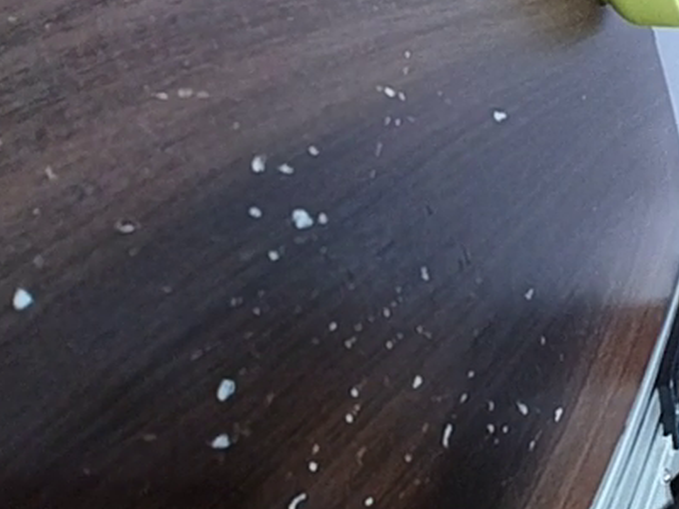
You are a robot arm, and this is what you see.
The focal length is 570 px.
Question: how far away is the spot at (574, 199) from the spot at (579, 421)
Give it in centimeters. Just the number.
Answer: 9.9

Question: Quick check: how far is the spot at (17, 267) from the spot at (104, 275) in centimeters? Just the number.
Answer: 1.5

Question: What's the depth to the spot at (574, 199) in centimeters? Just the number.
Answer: 23.9

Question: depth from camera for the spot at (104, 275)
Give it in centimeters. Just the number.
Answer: 9.0

